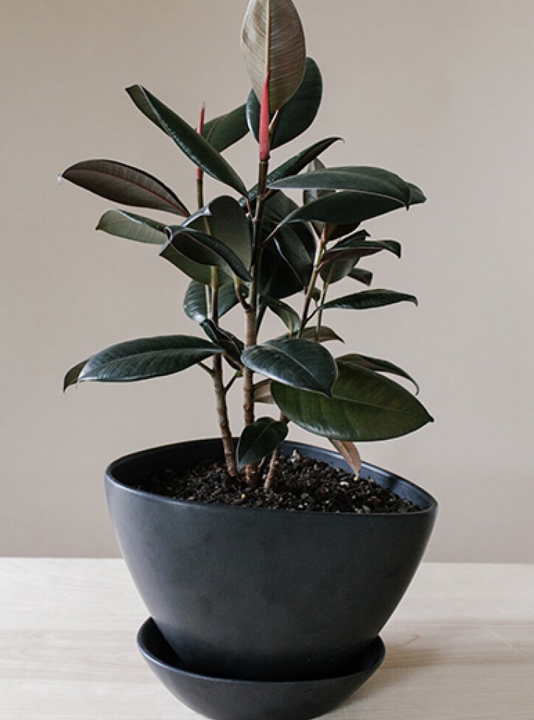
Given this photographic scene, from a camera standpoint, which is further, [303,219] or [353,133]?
[353,133]

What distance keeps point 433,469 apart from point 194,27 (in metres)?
1.45

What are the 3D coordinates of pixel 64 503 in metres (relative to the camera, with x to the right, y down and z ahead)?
(-0.59, 0.42, 2.30)

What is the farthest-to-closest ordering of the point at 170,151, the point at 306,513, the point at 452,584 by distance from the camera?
the point at 170,151
the point at 452,584
the point at 306,513

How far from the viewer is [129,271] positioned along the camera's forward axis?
7.34 ft

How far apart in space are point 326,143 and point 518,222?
1.76 m

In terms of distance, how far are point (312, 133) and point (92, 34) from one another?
26.7 inches

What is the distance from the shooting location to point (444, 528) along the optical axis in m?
2.35

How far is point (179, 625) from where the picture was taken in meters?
0.67

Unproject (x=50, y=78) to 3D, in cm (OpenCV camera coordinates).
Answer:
(-61, -80, 220)

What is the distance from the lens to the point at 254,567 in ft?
2.00

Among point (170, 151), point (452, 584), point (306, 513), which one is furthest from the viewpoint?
point (170, 151)

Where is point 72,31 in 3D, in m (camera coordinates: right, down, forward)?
(-0.54, -0.92, 2.18)

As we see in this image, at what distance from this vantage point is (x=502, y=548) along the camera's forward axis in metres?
2.35

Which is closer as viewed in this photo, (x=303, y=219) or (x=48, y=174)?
(x=303, y=219)

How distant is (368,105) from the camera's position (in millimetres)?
2225

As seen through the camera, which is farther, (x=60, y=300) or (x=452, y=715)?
(x=60, y=300)

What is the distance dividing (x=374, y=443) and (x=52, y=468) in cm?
93

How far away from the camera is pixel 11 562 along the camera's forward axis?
1.08 meters

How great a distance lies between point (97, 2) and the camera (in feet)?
7.14

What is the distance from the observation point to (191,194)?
7.31 feet

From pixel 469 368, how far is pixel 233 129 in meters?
1.67

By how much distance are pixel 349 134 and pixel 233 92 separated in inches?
13.9
